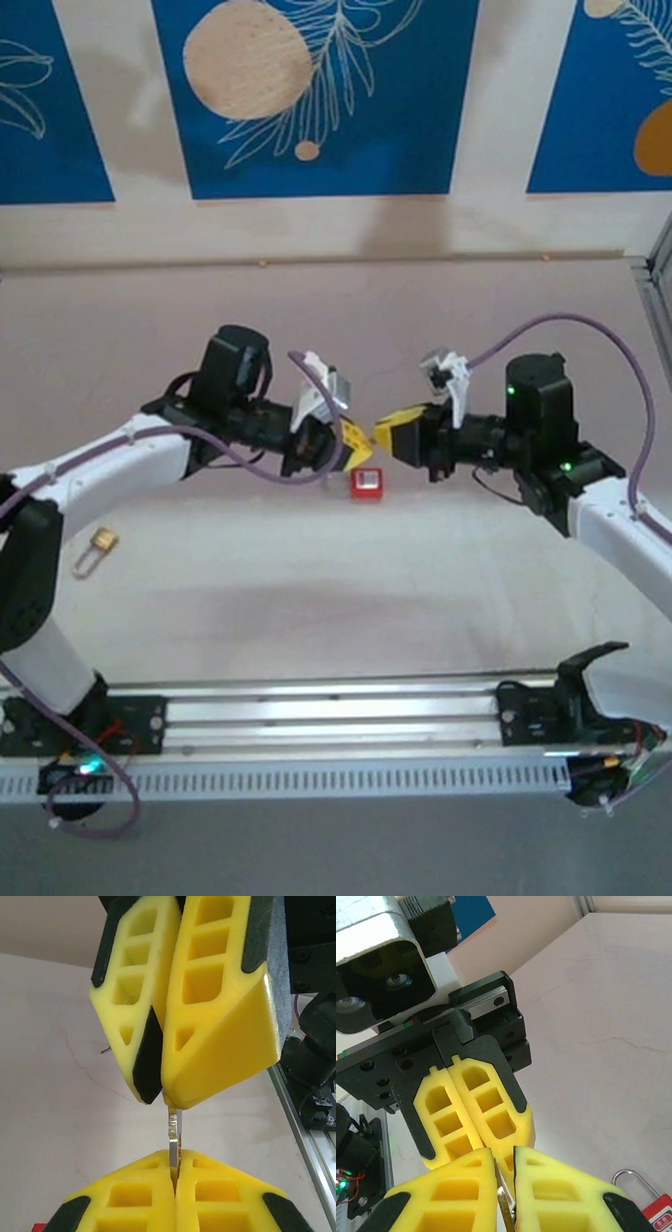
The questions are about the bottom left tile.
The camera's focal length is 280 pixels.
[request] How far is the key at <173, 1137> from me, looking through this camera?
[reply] 3.1 inches
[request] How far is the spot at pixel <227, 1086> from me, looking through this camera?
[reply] 3.1 inches
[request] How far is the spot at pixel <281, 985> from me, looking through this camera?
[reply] 3.0 inches
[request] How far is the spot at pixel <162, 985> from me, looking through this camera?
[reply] 3.1 inches
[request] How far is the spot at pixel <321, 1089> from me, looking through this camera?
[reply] 16.2 inches
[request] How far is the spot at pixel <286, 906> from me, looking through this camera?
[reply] 3.9 inches
